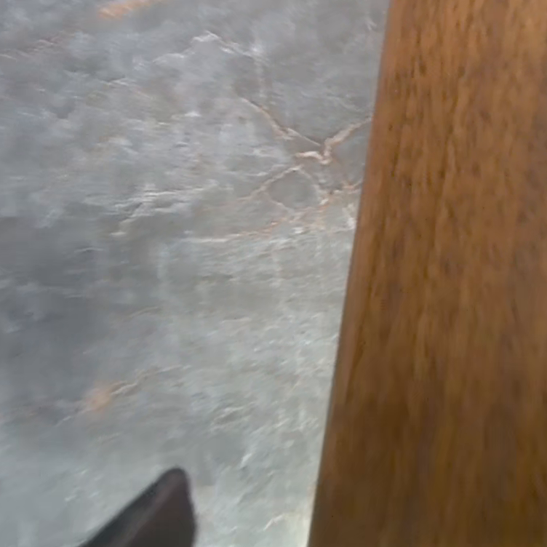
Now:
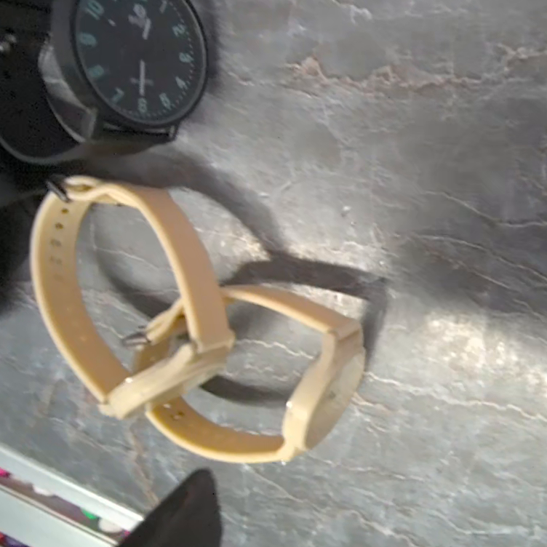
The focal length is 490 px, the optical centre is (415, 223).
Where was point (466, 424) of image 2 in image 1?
out of view
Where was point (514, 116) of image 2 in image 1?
out of view
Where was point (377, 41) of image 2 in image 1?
out of view
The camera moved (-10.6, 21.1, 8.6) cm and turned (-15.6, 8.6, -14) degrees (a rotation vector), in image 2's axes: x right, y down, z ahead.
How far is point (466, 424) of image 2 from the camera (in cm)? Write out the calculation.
In image 1: out of view, so can't triangulate
Depth by eye ≈ 16.1 cm
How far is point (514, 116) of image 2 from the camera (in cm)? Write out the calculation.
In image 1: out of view, so can't triangulate
Depth by eye ≈ 14.1 cm
